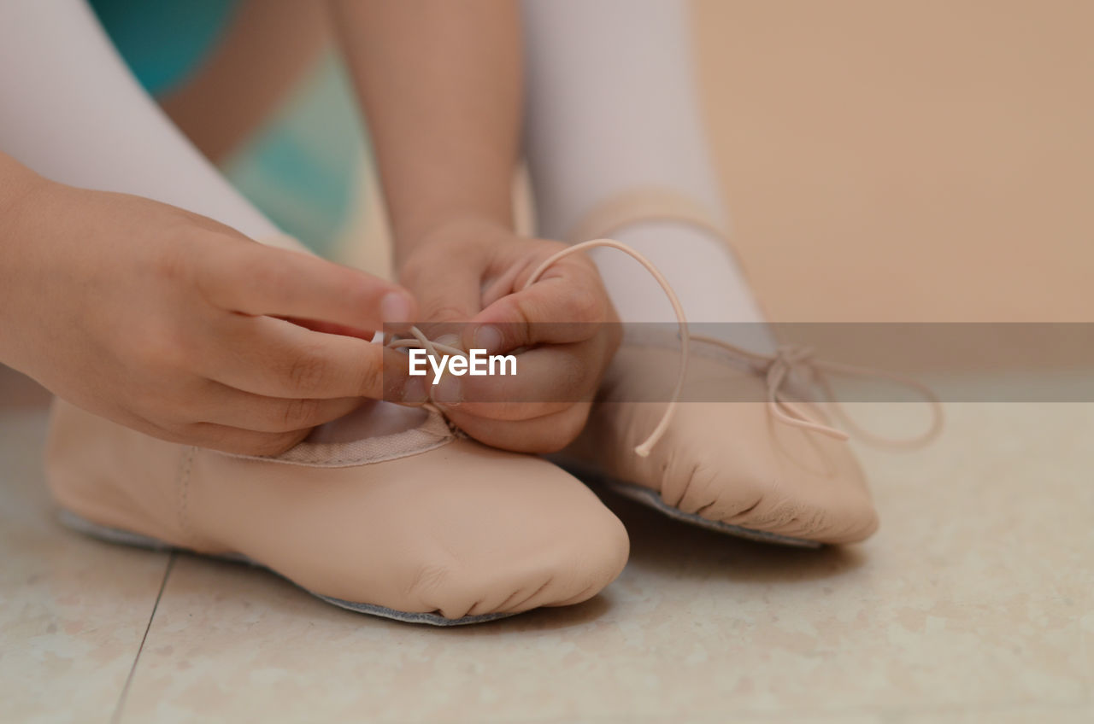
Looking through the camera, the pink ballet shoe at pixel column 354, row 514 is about 40 cm away.
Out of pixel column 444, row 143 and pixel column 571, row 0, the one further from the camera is pixel column 571, row 0.
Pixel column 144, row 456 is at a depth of 44 cm.
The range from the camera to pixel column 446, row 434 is 41 cm.
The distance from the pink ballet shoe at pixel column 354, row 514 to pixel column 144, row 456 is 8 cm.
